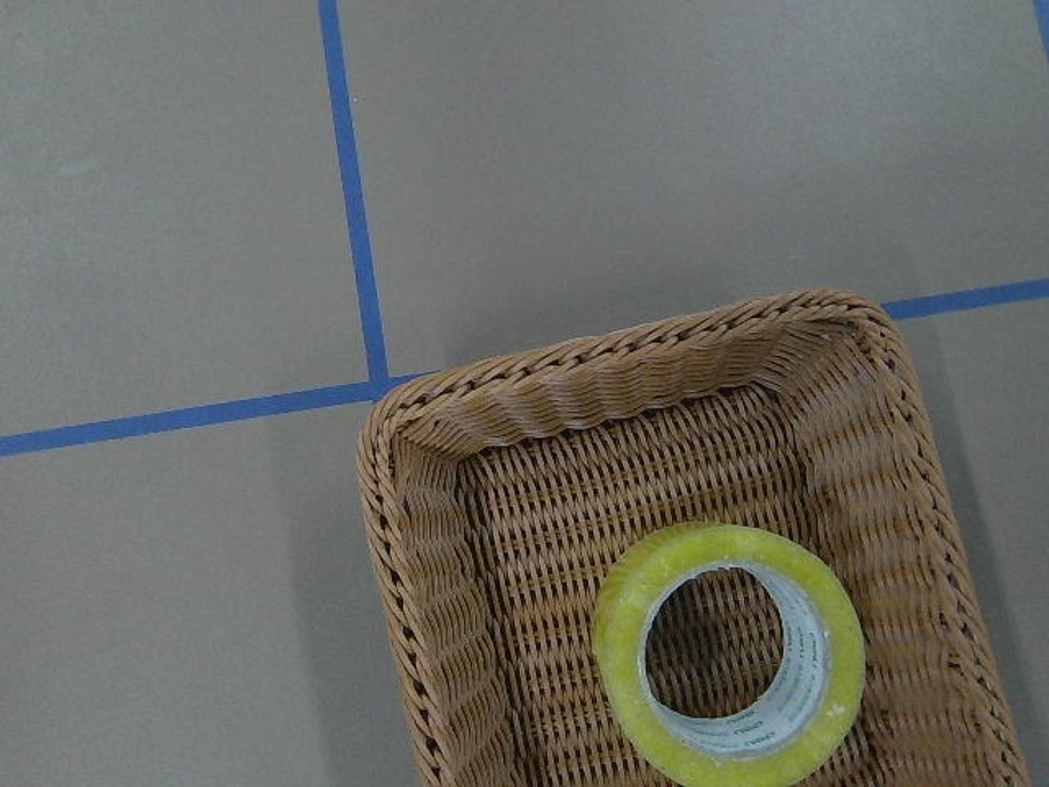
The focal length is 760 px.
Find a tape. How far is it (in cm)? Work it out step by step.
Position in the image: (771, 745)
Opposite edges: (595, 655), (862, 655)
Span in pixels = 862 − 595 = 267 px
Actual span ≈ 11.4 cm
Depth = focal length × actual span / span in pixels = 760 × 11.4 / 267 = 32.4 cm
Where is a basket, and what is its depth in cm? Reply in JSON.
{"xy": [771, 413], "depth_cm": 38.8}
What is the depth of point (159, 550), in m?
0.388
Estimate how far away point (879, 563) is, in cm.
35.4
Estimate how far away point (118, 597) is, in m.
0.384
